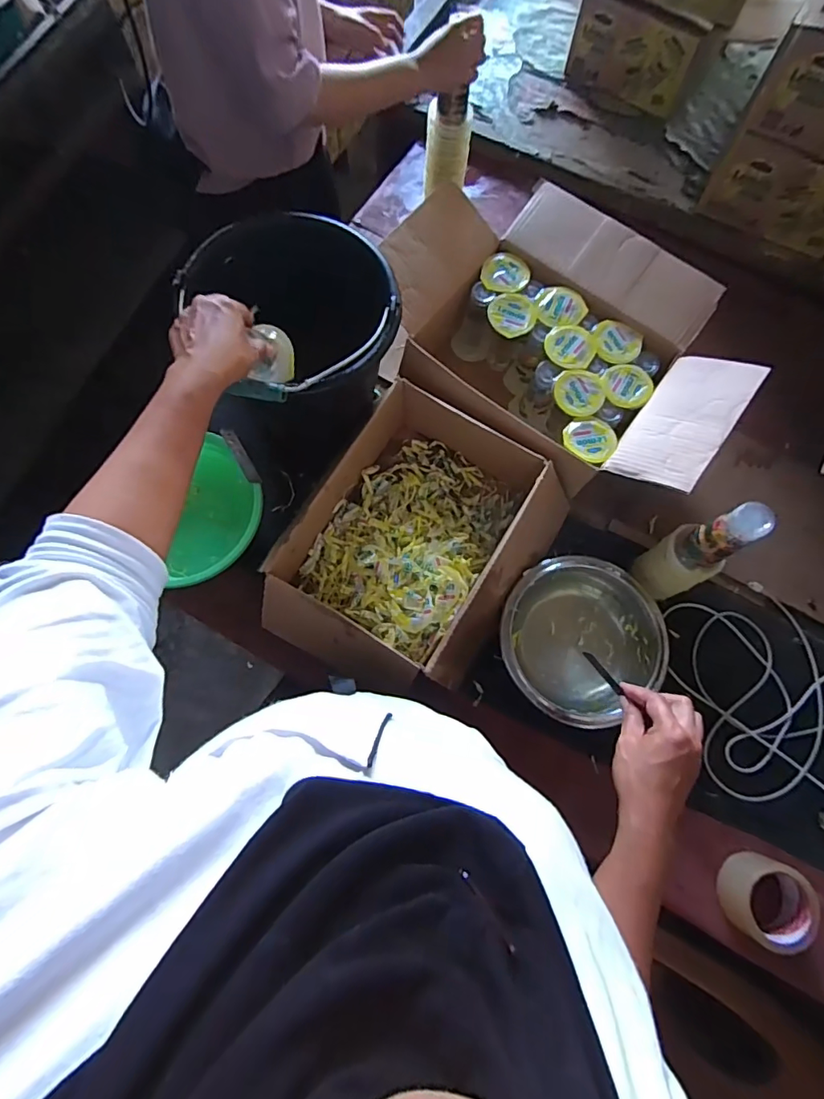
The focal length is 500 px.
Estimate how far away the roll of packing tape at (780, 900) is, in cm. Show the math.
Edge pixels: (716, 877), (819, 928)
Physical size ~ 14.6 cm
Size in pixels = sqrt((819 - 716)**2 + (928 - 877)**2) = 115 px
Distance = focal length * physical size / size in pixels = 500 * 14.6 / 115 = 63.5 cm
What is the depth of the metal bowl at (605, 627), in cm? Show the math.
Edge pixels: (582, 556), (582, 729)
Physical size ~ 24.9 cm
Size in pixels = 729 - 556 = 173 px
Distance = focal length * physical size / size in pixels = 500 * 24.9 / 173 = 72.0 cm
